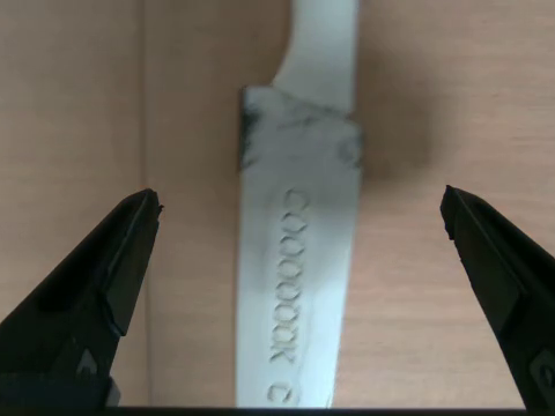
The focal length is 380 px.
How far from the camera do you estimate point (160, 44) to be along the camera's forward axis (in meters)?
0.136

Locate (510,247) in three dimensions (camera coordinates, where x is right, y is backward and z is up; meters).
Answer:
(0.057, -0.092, -0.010)

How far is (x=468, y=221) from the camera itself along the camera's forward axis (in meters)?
0.106

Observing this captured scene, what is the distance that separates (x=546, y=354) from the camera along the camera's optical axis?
2.99 inches

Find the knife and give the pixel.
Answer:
[300,242]

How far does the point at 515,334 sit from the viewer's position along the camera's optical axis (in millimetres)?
86

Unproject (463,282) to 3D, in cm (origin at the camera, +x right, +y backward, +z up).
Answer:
(8.0, -16.3, -3.2)

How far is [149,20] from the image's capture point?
0.132 metres

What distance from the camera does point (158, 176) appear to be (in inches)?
5.96

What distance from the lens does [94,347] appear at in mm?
82

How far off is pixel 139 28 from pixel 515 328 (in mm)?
146

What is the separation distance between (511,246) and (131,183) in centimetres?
13.3

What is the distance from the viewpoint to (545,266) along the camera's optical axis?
0.275 feet
